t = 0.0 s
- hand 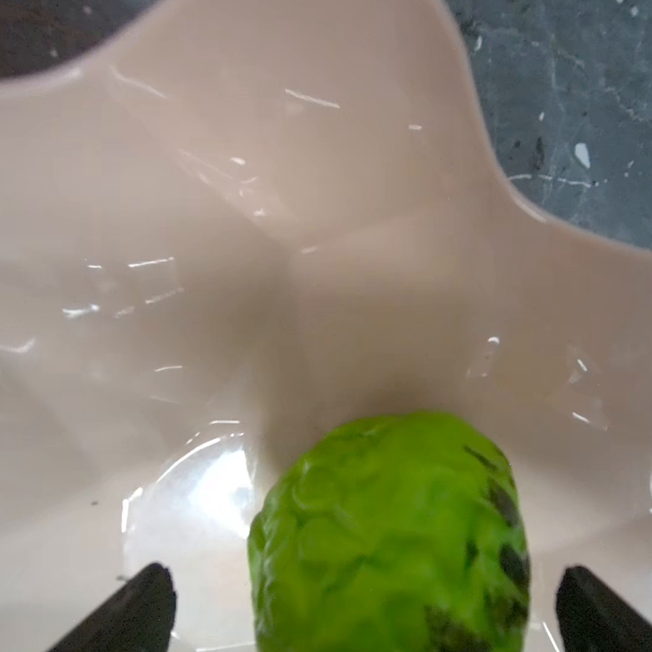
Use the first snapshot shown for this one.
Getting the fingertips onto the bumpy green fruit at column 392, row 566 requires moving 0.5 centimetres right, 2.1 centimetres up and 1.2 centimetres back.
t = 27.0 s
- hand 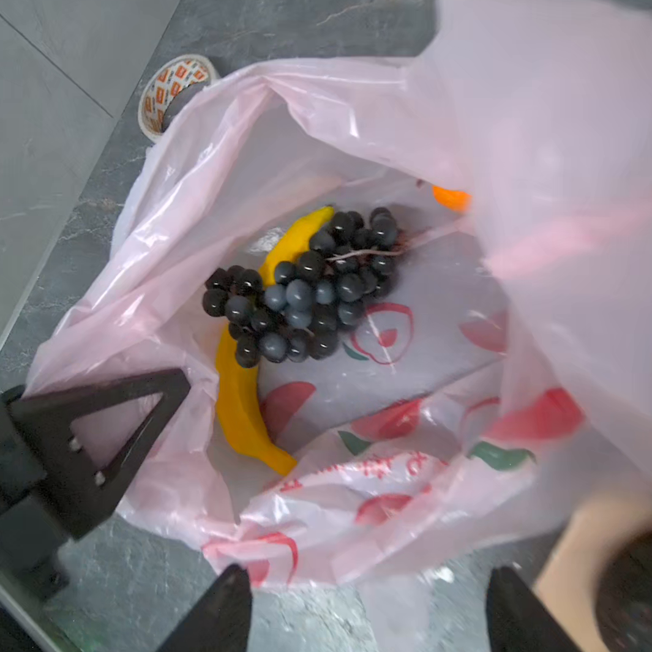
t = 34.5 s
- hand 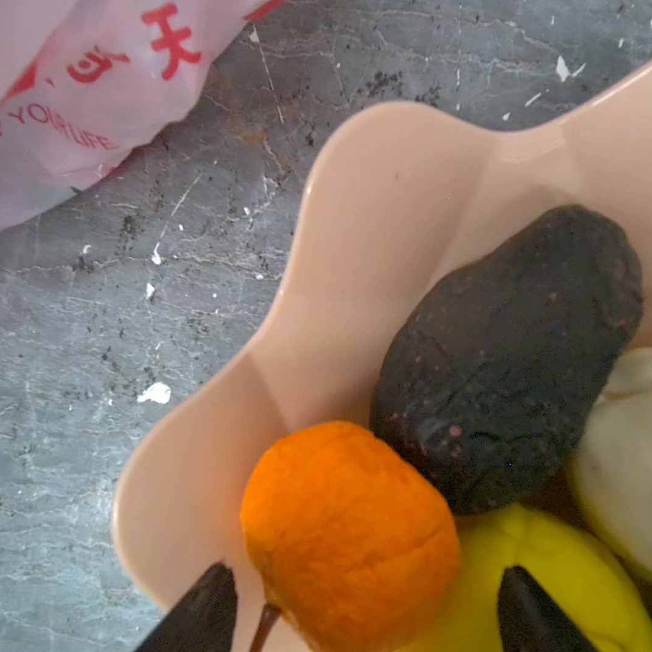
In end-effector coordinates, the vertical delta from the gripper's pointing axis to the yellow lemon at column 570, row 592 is 0.8 centimetres down.
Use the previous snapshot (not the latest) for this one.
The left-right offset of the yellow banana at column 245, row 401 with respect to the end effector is 9.0 centimetres left.
